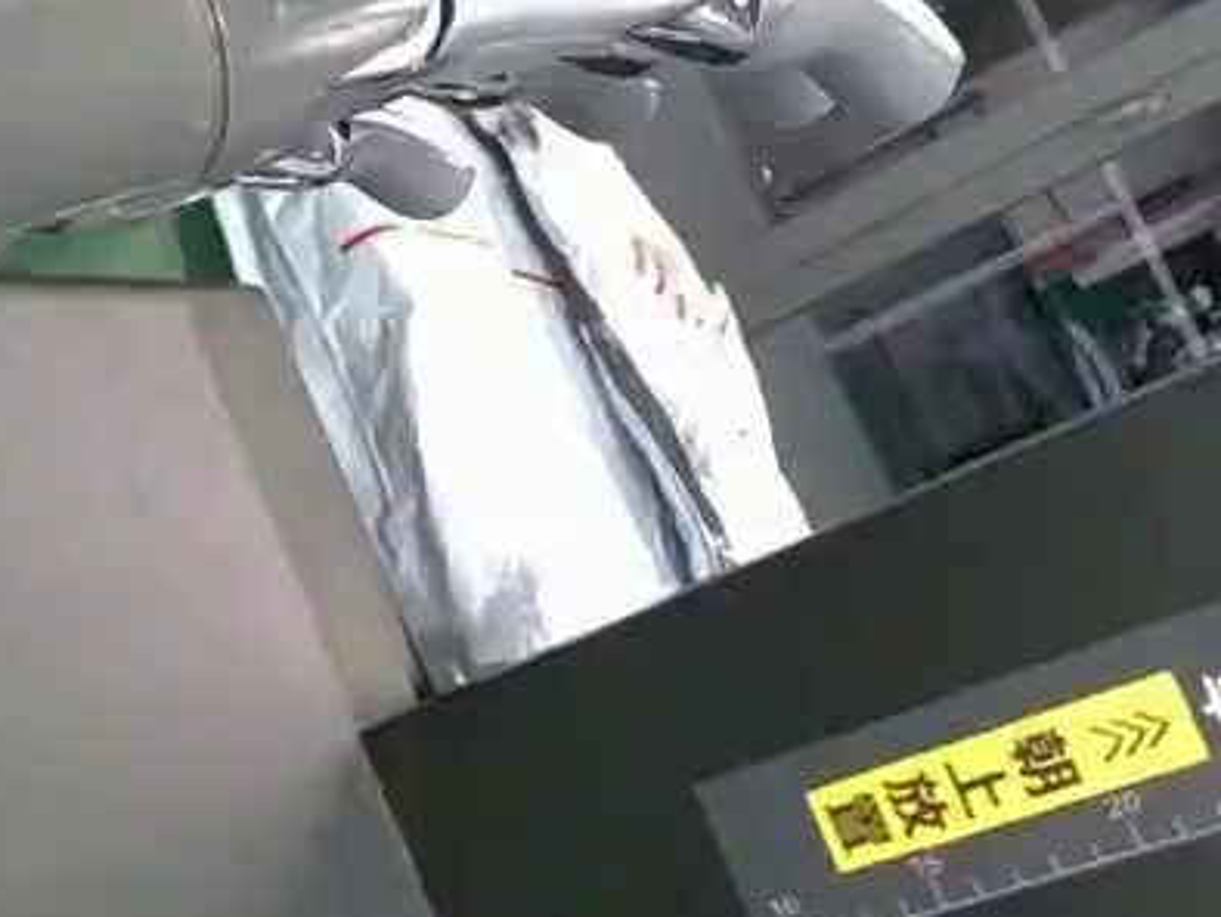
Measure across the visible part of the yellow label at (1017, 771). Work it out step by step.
Real size ≈ 8.6 cm
Opposite edges: (822, 837), (1193, 713)
Apparent size = √((1193 − 822)² + (837 − 713)²) = 391 px
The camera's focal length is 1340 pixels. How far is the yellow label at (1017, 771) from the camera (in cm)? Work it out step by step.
Distance = focal length × real size ÷ apparent size = 1340 × 8.6 ÷ 391 = 29.5 cm
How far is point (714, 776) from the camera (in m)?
0.322
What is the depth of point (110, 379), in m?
0.346
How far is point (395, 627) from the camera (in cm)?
40.4
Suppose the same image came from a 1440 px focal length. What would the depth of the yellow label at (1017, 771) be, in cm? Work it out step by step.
Distance = focal length × real size ÷ apparent size = 1440 × 8.6 ÷ 391 = 31.7 cm
